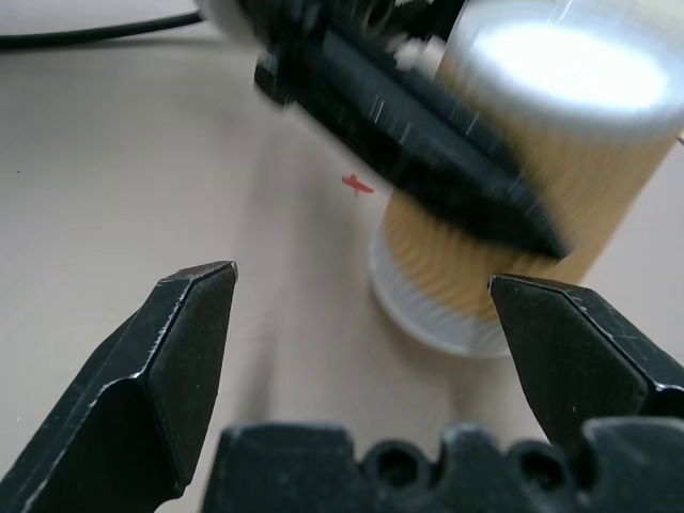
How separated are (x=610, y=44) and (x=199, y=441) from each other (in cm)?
12.9

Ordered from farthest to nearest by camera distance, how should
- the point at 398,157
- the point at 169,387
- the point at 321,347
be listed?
1. the point at 321,347
2. the point at 398,157
3. the point at 169,387

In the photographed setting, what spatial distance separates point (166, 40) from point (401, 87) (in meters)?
0.194

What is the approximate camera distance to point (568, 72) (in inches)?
3.83

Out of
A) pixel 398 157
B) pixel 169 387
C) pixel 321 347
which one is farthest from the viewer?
pixel 321 347

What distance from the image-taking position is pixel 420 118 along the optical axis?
0.089 meters

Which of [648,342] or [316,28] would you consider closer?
[648,342]

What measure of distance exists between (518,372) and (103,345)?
0.081 m

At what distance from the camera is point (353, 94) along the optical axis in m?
0.093

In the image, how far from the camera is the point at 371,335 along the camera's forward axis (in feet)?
0.525

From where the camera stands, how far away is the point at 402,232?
126mm

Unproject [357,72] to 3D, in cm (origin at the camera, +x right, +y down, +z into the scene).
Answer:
(0.5, -4.1, 9.3)

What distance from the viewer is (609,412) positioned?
0.210 ft

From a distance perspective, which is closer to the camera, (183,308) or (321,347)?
(183,308)

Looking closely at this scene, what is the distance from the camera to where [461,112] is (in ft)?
0.290

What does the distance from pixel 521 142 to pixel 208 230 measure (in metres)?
0.124

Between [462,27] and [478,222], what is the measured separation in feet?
0.181

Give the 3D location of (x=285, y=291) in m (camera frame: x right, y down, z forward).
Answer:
(-0.020, 0.014, 0.165)

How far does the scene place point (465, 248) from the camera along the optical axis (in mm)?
111

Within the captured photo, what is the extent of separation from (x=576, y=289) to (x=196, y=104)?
191 mm

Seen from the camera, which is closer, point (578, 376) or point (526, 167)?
point (578, 376)

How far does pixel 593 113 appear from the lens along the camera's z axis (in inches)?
3.64

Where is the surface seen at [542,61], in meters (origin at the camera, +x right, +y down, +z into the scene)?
(0.049, -0.046, 0.099)
